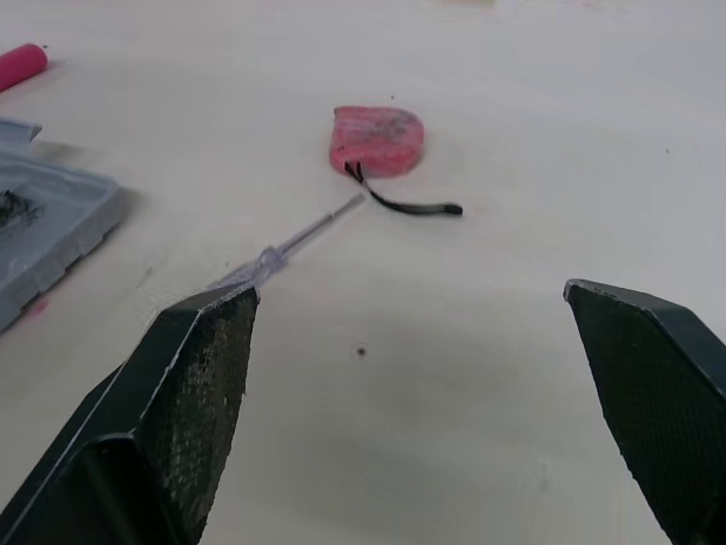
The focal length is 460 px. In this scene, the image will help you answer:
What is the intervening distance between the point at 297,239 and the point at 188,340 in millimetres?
184

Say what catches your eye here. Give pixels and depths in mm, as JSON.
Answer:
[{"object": "tape measure", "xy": [377, 141], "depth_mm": 288}]

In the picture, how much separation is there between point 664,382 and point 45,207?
1.007ft

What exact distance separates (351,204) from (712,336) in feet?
0.698

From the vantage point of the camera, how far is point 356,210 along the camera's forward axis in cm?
26.3

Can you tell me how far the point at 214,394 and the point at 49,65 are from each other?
0.513 m

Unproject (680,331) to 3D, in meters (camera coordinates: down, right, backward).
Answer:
(0.009, 0.048, -0.069)

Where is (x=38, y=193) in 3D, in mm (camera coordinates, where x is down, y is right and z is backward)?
(-48, -196, -276)

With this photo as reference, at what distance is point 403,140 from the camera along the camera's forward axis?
291 millimetres

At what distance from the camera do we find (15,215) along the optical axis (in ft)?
0.854

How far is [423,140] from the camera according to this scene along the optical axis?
1.017 ft

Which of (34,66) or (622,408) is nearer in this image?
(622,408)

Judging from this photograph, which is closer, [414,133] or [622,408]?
[622,408]

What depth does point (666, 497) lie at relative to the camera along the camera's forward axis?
0.068 metres

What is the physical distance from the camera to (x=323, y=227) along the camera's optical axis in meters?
0.255

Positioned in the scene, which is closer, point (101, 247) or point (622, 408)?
point (622, 408)

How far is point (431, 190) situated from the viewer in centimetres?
27.1

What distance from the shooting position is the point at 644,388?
0.074m
